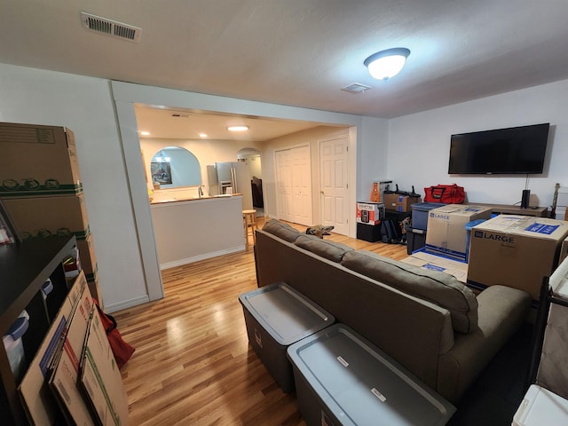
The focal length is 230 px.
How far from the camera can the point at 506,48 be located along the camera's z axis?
76.0 inches

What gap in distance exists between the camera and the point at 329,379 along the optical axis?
1108mm

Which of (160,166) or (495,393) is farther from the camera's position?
(160,166)

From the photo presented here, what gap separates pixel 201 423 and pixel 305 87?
10.1 feet

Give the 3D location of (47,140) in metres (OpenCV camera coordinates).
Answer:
(-1.71, -0.52, 1.67)

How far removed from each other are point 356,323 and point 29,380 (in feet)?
4.40

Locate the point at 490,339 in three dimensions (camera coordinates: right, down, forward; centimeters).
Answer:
(97, 59, 108)

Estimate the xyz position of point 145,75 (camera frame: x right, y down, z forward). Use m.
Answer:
(-1.31, -1.31, 2.19)

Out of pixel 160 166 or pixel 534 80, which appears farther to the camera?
pixel 160 166

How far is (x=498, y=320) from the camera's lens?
115 centimetres

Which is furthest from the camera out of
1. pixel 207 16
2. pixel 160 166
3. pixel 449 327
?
pixel 160 166

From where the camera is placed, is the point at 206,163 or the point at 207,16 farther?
the point at 206,163

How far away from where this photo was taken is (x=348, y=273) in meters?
1.34

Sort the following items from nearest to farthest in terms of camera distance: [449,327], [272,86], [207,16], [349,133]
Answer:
[449,327] < [207,16] < [272,86] < [349,133]

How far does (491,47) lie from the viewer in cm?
191

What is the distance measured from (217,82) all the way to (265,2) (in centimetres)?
128

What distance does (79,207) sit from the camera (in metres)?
1.79

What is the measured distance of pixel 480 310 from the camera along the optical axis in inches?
48.3

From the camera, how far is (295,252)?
1773 mm

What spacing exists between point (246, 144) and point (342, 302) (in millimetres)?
5872

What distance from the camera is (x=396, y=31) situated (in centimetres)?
162

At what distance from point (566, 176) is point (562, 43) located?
1.94 meters

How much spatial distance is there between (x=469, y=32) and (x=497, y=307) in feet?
6.16
